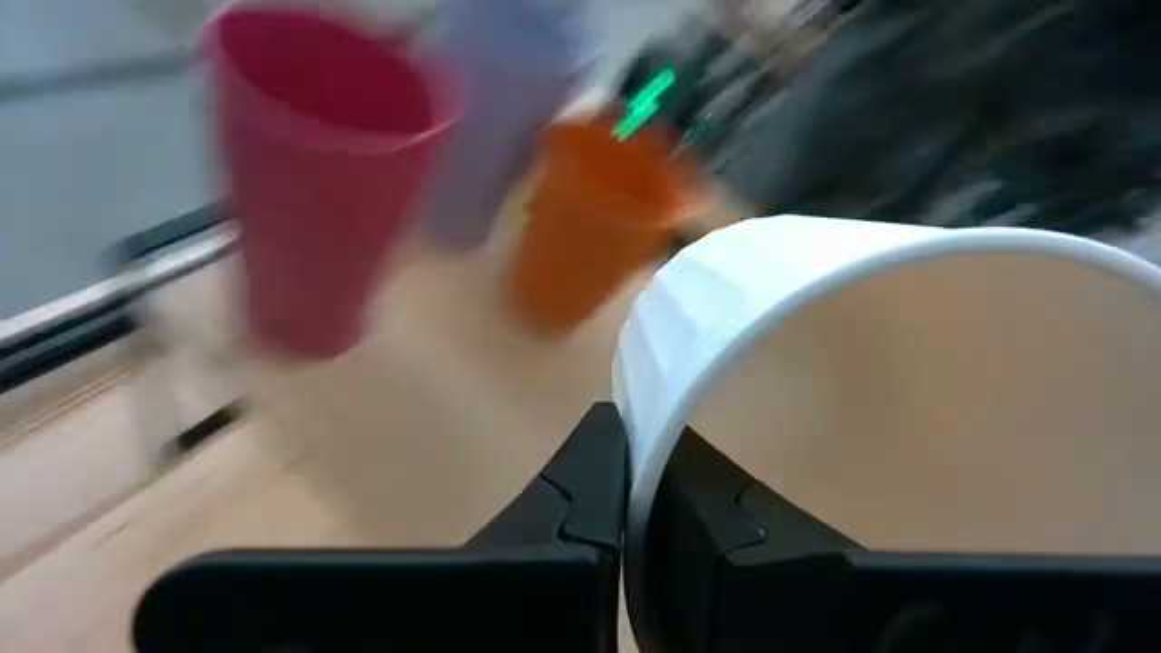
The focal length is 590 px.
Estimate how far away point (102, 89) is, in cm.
156.2
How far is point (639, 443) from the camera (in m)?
0.082
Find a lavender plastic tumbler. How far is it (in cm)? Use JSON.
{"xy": [526, 28], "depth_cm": 29.0}
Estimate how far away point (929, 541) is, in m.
0.139
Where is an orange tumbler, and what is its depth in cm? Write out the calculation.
Pixel: (623, 178)
Opposite edges: (577, 325), (622, 142)
Span in pixels = sqrt((622 - 577)^2 + (325 - 142)^2) = 188 px
Real span ≈ 10.0 cm
Depth = focal length * real span / span in pixels = 590 * 10.0 / 188 = 31.4 cm
